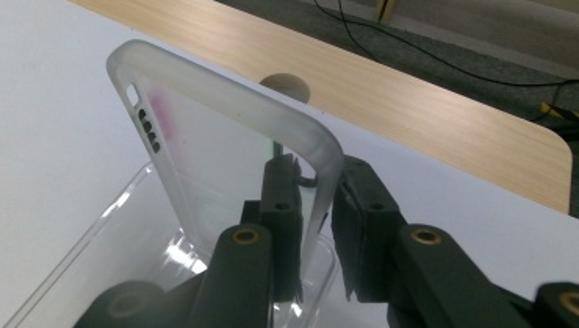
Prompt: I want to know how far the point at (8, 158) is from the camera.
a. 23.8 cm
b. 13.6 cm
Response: a.

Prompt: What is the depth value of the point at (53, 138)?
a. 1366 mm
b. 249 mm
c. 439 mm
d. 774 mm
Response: b.

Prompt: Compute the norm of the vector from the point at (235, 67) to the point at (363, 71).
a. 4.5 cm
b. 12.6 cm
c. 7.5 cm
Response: b.

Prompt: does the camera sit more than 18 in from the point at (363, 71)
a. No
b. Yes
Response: a.

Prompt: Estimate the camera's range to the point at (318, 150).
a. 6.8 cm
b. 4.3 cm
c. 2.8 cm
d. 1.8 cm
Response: a.

